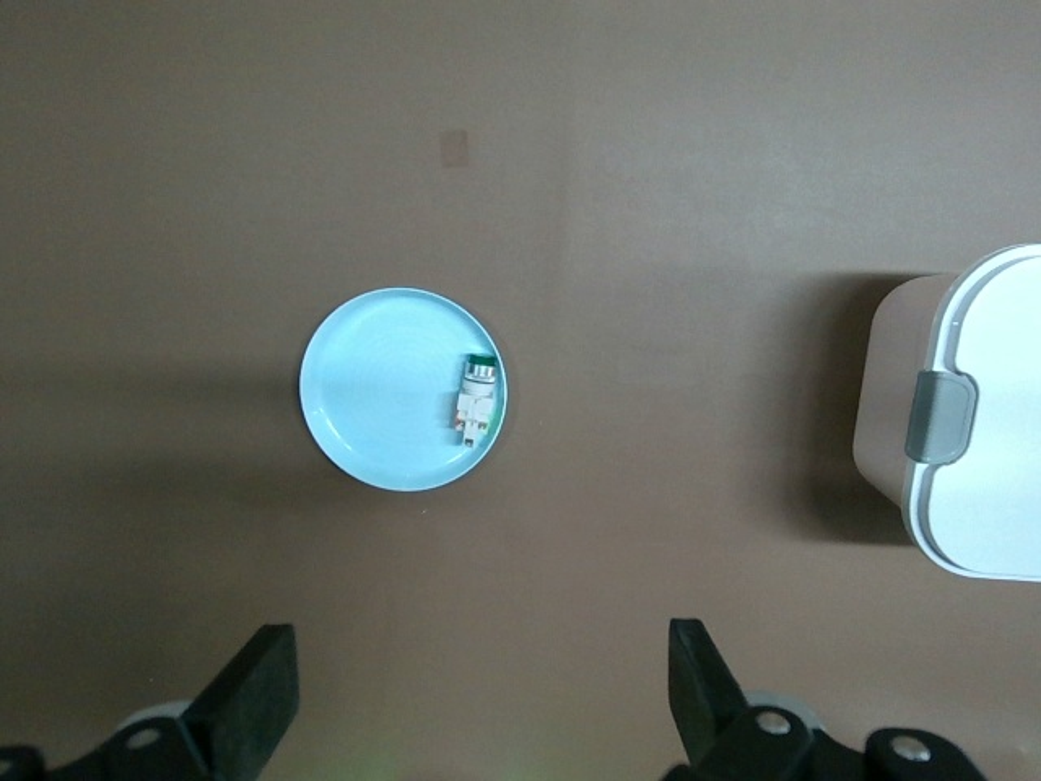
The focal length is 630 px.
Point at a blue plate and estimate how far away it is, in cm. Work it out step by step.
Location: (381, 373)
Edges: (300, 389), (506, 389)
Size in pixels = 506 - 300 = 206 px
Actual size ≈ 18.6 cm
Depth = focal length * actual size / size in pixels = 630 * 18.6 / 206 = 56.9 cm
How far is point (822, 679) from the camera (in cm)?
63.7
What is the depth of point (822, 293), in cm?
56.3
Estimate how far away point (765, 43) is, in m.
0.522
